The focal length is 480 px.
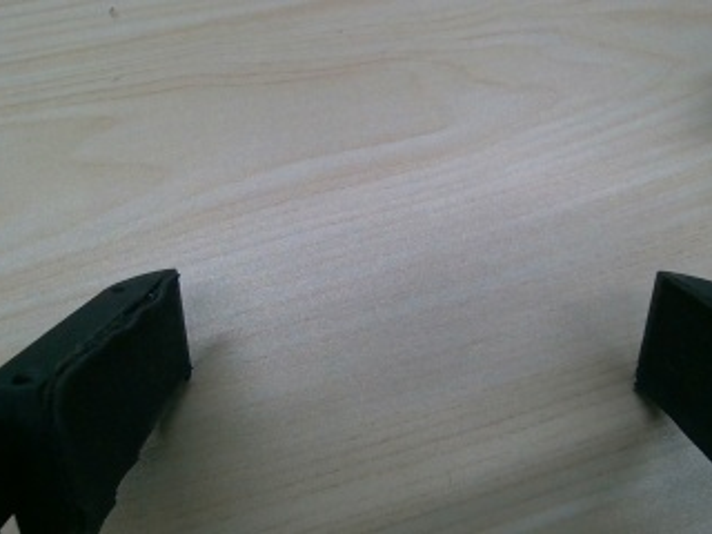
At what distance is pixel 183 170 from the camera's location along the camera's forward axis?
122 mm

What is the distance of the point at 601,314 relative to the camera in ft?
0.33

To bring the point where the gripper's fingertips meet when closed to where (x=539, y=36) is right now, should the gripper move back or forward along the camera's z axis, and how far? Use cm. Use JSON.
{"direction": "forward", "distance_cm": 2.6}

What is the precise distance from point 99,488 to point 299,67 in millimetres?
114

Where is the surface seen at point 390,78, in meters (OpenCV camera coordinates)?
(0.010, -0.052, 0.134)

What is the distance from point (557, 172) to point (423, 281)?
0.04 m

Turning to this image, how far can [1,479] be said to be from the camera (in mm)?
59

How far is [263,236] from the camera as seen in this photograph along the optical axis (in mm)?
112

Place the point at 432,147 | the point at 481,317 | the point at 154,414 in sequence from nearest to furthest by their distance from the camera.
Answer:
the point at 154,414, the point at 481,317, the point at 432,147

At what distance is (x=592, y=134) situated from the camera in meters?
0.12

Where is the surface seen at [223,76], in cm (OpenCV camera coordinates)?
(-3.7, -5.3, 13.6)

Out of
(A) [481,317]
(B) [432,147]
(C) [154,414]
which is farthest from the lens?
(B) [432,147]

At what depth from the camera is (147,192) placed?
0.391ft

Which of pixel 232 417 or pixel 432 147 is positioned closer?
pixel 232 417

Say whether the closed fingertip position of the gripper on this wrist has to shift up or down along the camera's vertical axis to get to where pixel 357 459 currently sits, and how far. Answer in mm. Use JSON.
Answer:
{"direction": "down", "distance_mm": 28}

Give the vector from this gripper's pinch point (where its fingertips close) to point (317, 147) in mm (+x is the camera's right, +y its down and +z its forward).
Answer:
(-23, -38, 10)

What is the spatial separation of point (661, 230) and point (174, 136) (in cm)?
12.2

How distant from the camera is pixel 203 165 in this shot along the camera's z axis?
0.12 metres

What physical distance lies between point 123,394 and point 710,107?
0.15 m

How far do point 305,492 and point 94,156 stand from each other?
0.10 metres

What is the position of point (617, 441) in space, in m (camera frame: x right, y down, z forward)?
(0.049, 0.033, 0.089)

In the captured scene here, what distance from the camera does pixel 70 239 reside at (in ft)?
0.37

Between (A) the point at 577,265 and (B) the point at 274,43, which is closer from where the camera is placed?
(A) the point at 577,265

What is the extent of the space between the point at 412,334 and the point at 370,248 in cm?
2.2

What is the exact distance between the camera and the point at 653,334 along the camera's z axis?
0.08 meters

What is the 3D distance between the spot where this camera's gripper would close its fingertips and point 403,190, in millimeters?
26

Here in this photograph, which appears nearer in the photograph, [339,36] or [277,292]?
[277,292]
